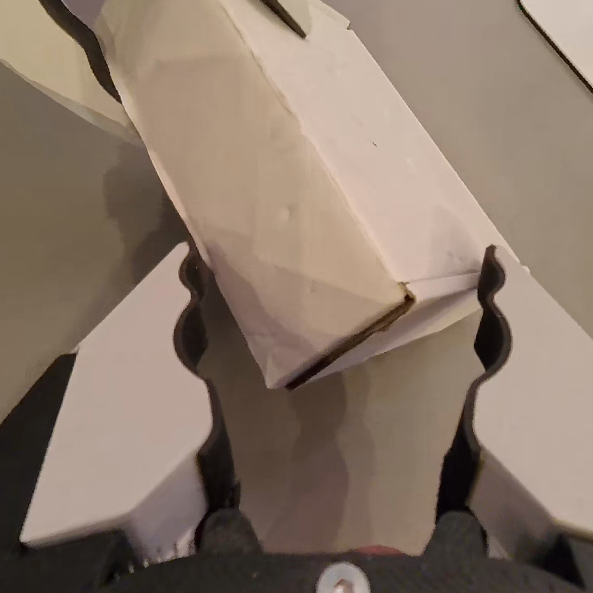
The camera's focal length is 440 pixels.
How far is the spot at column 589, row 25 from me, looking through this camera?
About 10.4 in.
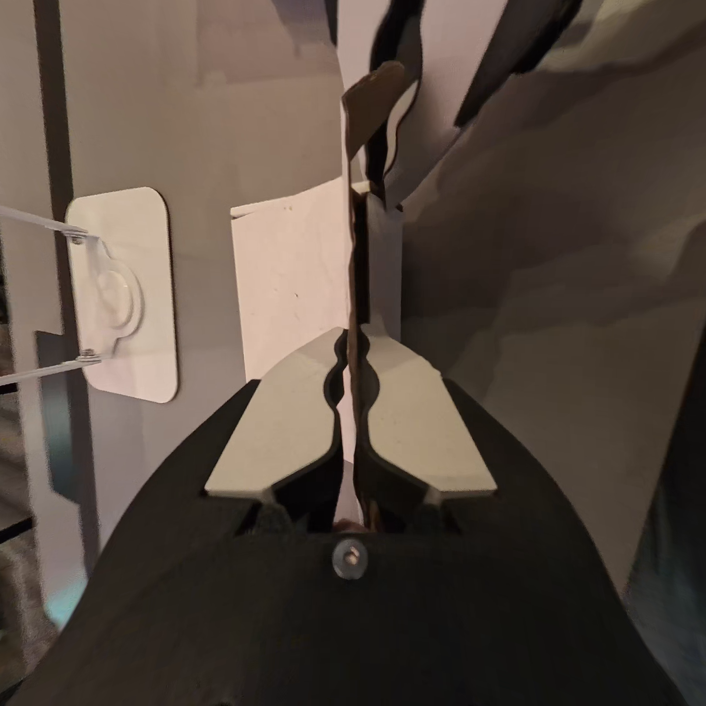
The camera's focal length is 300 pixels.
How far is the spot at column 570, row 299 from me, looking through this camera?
About 7.2 in.
